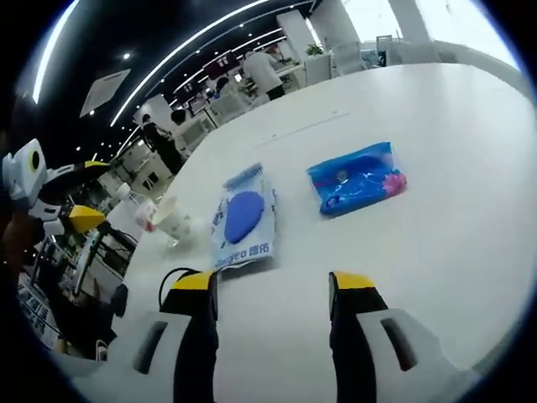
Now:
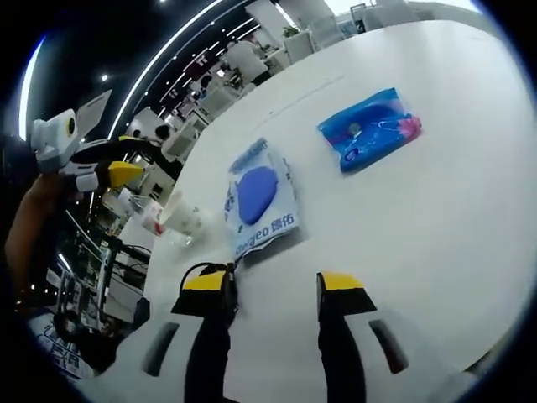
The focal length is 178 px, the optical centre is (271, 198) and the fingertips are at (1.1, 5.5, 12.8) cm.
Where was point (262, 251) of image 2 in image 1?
[238, 270]
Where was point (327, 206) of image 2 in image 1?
[301, 243]
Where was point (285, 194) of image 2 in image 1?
[267, 224]
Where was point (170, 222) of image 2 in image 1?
[162, 224]
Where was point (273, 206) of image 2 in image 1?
[255, 232]
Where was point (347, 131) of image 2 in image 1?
[335, 177]
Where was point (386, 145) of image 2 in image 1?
[366, 198]
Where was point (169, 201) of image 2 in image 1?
[164, 203]
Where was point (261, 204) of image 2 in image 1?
[244, 227]
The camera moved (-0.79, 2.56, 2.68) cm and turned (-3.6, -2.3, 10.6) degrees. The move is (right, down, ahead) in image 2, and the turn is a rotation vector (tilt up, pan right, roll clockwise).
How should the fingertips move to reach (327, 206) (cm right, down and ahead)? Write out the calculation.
Same point in image 1: (301, 243)
Lens distortion: small
Corrected for the turn = (301, 243) rotated by (3.6, 2.3, -10.6) degrees = (315, 225)
Shift in y = 225 - 206 = 19 px
Pixels from centre = 225 - 198 = 27 px
Depth = (focal length * move down - pixels from centre * move ahead) / shift = (178 * 2.56 - 27 * 2.68) / 19 = (455.68 - 72.36) / 19 = 383.32 / 19 = 20.2 cm
Right of the camera ~ 6.6 cm
Down from the camera ~ 1.0 cm
Offset = (right, down, depth) - fingertips = (6.6, 1.0, 20.2) - (1.1, 5.5, 12.8) = (5.5, -4.5, 7.4) cm
Would the fingertips close on that exact spot? no
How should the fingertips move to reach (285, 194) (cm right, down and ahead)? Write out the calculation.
Same point in image 1: (267, 224)
Lens distortion: small
Corrected for the turn = (267, 224) rotated by (3.6, 2.3, -10.6) degrees = (278, 212)
Shift in y = 212 - 194 = 18 px
Pixels from centre = 212 - 198 = 14 px
Depth = (focal length * move down - pixels from centre * move ahead) / shift = (178 * 2.56 - 14 * 2.68) / 18 = (455.68 - 37.52) / 18 = 418.16 / 18 = 23.2 cm
Right of the camera = (x - centre x) * depth / focal length = (285 - 271) * 23.2 / 178 = 1.8 cm
Down from the camera = (y - centre y) * depth / focal length = (194 - 198) * 23.2 / 178 = -0.5 cm
Offset = (right, down, depth) - fingertips = (1.8, -0.5, 23.2) - (1.1, 5.5, 12.8) = (0.7, -6.0, 10.4) cm
Would the fingertips close on that exact spot? no
